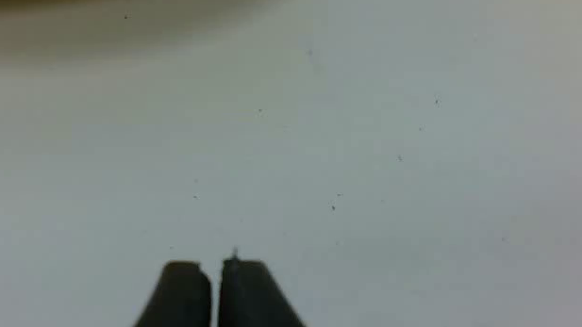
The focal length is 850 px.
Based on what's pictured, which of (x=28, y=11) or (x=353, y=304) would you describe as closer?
(x=353, y=304)

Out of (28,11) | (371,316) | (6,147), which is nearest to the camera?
(371,316)

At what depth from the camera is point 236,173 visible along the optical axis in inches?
12.34

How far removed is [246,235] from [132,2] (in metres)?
0.151

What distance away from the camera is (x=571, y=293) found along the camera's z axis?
0.279 meters

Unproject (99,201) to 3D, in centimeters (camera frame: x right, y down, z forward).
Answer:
(-6.9, 1.4, 30.3)

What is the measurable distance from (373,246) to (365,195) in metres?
0.023

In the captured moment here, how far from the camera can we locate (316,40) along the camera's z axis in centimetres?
36.9

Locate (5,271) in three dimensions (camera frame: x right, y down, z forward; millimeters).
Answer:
(-96, 37, 281)

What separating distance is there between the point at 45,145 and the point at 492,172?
0.167 meters

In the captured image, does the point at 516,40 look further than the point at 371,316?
Yes

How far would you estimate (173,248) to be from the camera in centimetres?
28.8

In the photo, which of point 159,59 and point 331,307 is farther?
point 159,59

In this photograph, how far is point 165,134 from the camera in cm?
32.7

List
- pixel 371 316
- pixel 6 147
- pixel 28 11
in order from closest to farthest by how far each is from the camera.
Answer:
pixel 371 316 → pixel 6 147 → pixel 28 11

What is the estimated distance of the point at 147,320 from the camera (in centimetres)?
9.7

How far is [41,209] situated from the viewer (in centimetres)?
29.9

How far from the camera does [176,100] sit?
13.44 inches

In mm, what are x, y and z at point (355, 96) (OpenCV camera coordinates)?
(25, -27, 344)

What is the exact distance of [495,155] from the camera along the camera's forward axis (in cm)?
32.2

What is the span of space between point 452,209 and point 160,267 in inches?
4.01

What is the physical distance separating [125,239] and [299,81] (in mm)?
104

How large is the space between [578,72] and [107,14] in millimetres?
203
